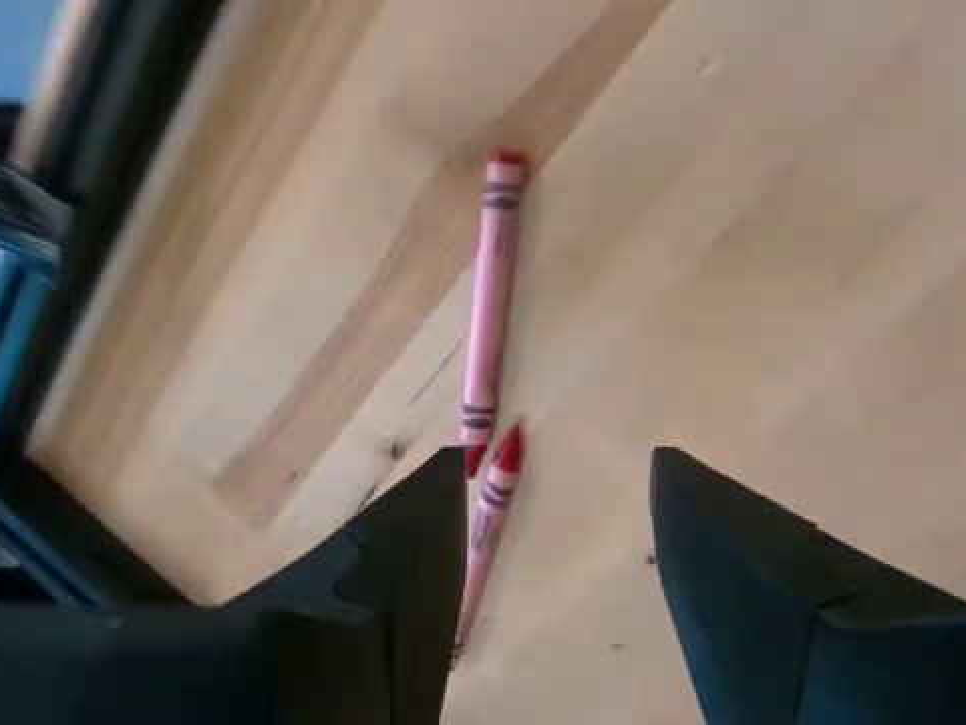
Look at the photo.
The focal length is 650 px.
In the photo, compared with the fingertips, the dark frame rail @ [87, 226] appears higher.
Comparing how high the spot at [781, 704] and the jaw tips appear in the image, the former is lower.
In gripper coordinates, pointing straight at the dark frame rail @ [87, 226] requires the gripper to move up.
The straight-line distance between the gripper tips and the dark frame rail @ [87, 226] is 17.2 centimetres.
